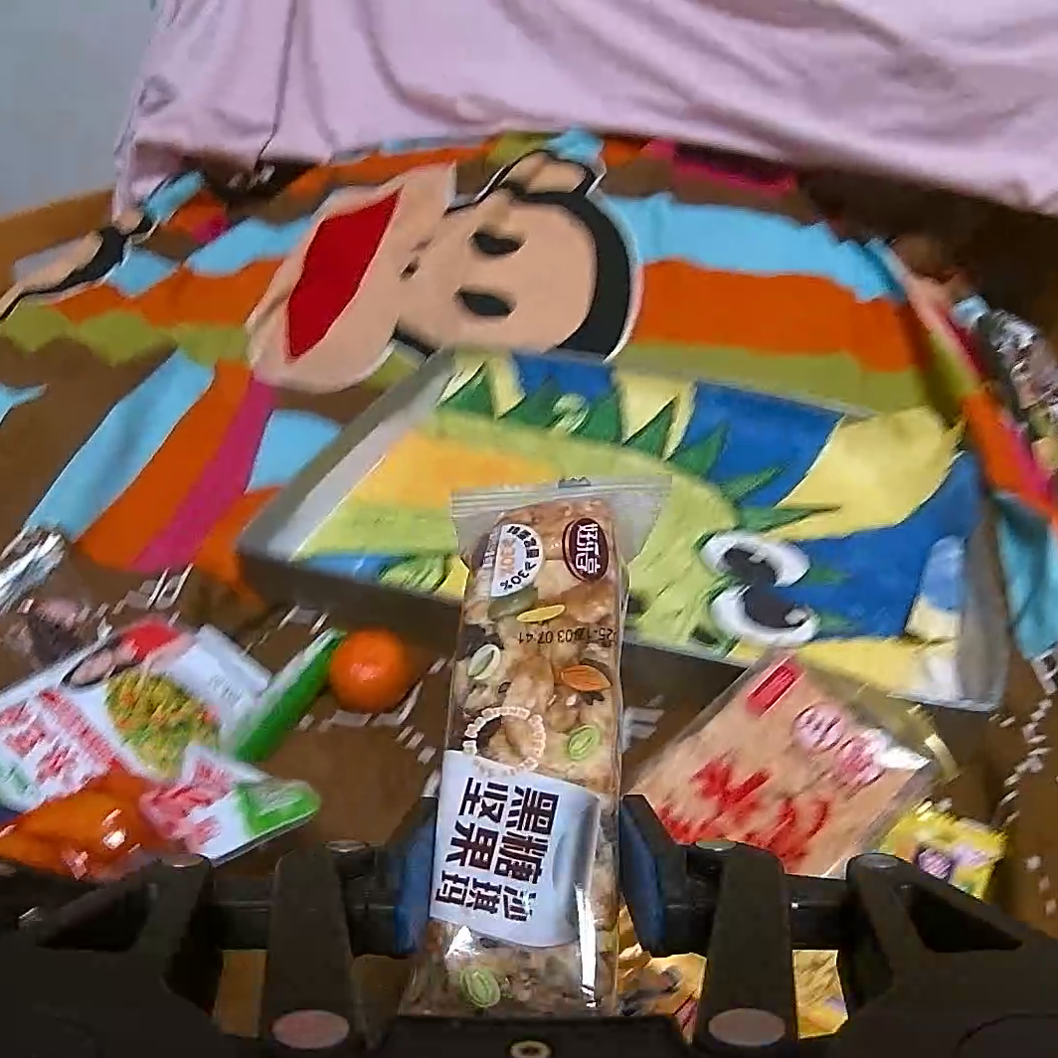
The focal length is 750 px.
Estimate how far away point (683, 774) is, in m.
0.236
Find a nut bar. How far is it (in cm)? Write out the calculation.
Location: (538, 735)
Opposite edges: (445, 742), (618, 756)
Apparent size = √((618 − 445)² + (756 − 742)²) = 174 px
True size ≈ 3.1 cm
Distance from the camera = focal length × true size / apparent size = 750 × 3.1 / 174 = 13.4 cm
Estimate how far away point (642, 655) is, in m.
0.291
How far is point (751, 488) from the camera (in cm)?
42.3
